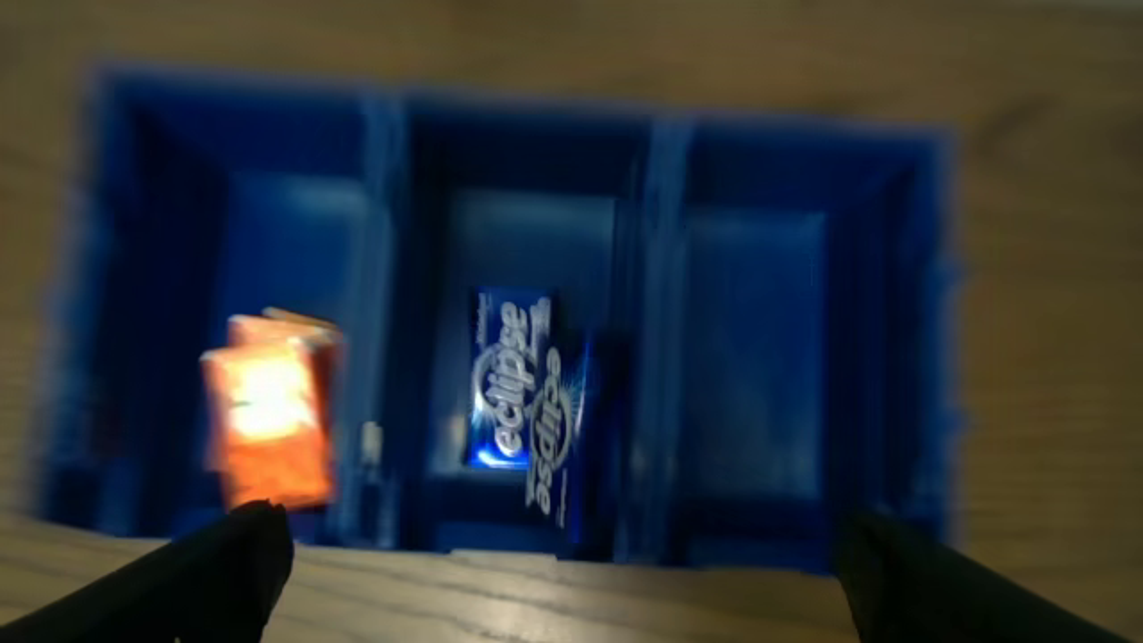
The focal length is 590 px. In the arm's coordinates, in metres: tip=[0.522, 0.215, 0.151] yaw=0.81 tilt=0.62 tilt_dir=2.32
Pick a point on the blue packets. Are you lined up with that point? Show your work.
Blue packets: pixel (533, 402)
Where the gripper would land if lowered straight down: (556, 446)
Offset right in the picture ~ -0.010 m
Offset up in the picture ~ 0.017 m
Picture right, in the arm's axes = (cos(yaw), sin(yaw)) = (cos(0.81), sin(0.81)) = (0.689, 0.724)
Picture up, in the arm's axes = (-sin(yaw), cos(yaw)) = (-0.724, 0.689)
Move = offset right * picture right + offset up * picture up = -0.010 * (0.689, 0.724) + 0.017 * (-0.724, 0.689) = (-0.019, 0.004) m
Goal = tip + move = (0.522, 0.215) + (-0.019, 0.004) = (0.503, 0.219) m
Distance to move = sqrt((-0.019)**2 + 0.004**2) = 0.019 m
Lined up (within 0.02 m)? 0.019 < 0.02, so yes
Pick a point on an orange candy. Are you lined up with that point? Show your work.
Orange candy: pixel (268, 420)
Where the gripper would land if lowered straight down: (556, 446)
Offset right in the picture ~ -0.106 m
Offset up in the picture ~ 0.007 m
Picture right, in the arm's axes = (cos(yaw), sin(yaw)) = (cos(0.81), sin(0.81)) = (0.689, 0.724)
Picture up, in the arm's axes = (-sin(yaw), cos(yaw)) = (-0.724, 0.689)
Move = offset right * picture right + offset up * picture up = -0.106 * (0.689, 0.724) + 0.007 * (-0.724, 0.689) = (-0.078, -0.072) m
Goal = tip + move = (0.522, 0.215) + (-0.078, -0.072) = (0.444, 0.143) m
Distance to move = sqrt((-0.078)**2 + (-0.072)**2) = 0.106 m
Lined up (within 0.02 m)? 0.106 >= 0.02, so no
